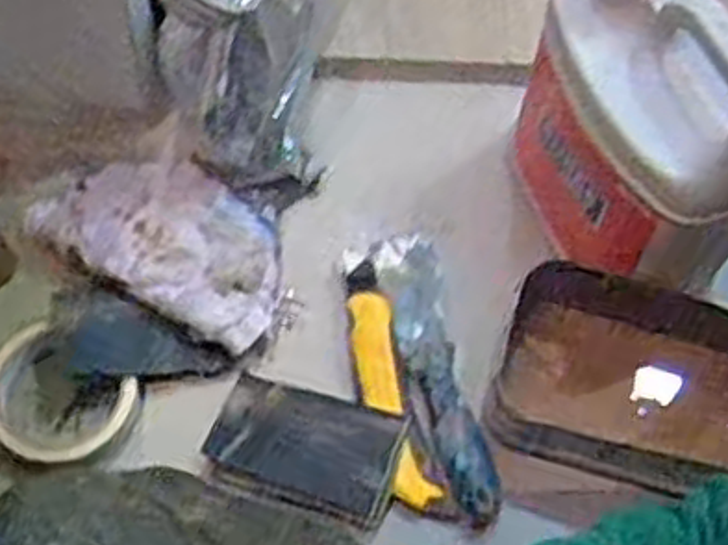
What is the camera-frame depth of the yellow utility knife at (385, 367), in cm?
75.3
